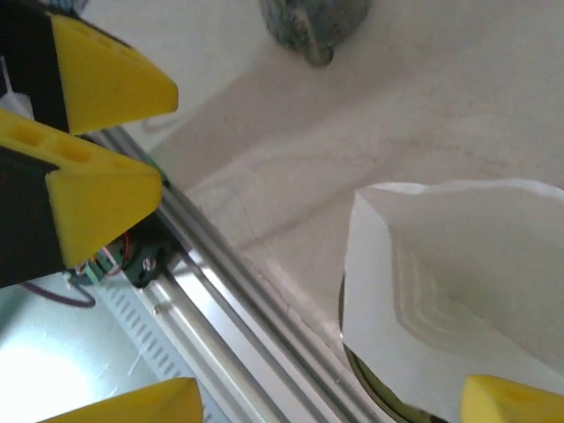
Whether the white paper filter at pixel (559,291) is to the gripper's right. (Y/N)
Y.
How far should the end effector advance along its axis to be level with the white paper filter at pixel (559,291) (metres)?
The fingertips would draw even with the white paper filter at pixel (559,291) after a forward move of 0.066 metres.
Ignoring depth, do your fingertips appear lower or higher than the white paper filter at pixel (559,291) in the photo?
In the photo, the fingertips appear lower than the white paper filter at pixel (559,291).
